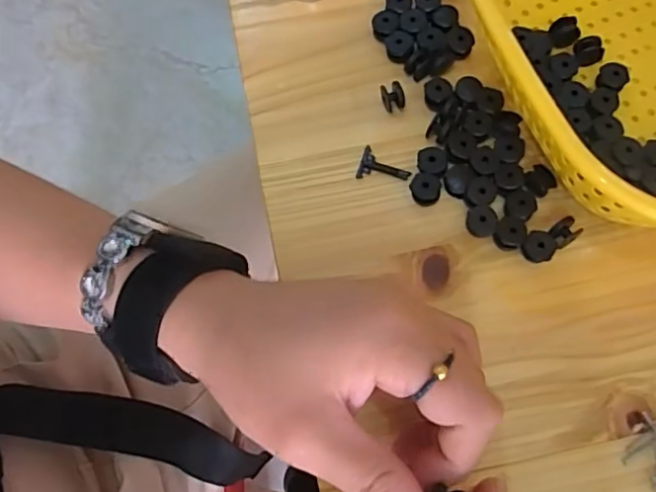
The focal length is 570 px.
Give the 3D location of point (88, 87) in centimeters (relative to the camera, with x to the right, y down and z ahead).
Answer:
(-52.3, -34.8, 129.4)

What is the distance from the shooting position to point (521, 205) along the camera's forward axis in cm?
25.0

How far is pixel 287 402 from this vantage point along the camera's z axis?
0.600ft

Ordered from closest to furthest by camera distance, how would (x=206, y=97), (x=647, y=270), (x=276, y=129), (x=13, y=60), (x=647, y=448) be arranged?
(x=647, y=448)
(x=647, y=270)
(x=276, y=129)
(x=206, y=97)
(x=13, y=60)

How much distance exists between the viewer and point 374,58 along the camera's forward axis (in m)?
0.295

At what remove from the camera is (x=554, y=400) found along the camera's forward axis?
0.234 metres

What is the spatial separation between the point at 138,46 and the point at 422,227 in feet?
3.942

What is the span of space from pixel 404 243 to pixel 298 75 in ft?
0.348

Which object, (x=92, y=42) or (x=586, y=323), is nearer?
(x=586, y=323)

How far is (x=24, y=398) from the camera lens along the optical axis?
12.67 inches

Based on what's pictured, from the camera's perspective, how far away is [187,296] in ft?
0.712

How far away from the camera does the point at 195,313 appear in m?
0.211

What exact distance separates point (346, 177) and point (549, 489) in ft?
0.528

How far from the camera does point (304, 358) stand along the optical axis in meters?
0.183

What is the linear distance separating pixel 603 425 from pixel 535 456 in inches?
1.24

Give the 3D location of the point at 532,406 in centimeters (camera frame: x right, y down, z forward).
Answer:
(8.6, 6.7, 23.4)

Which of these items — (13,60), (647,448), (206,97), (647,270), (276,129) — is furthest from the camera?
(13,60)

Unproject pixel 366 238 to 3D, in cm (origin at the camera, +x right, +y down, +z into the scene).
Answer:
(1.8, -0.3, 26.2)

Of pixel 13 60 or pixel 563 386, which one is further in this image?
pixel 13 60

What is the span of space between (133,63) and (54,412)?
111.3 cm

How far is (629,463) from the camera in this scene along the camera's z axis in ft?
0.733

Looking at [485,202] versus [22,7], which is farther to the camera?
[22,7]

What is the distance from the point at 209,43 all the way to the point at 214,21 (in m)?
0.059
